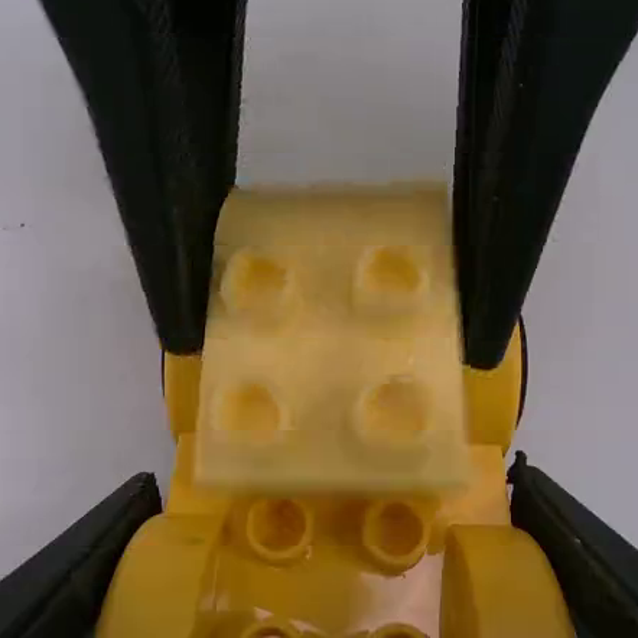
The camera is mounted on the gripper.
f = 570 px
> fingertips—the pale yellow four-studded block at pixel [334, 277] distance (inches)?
1.6 inches.
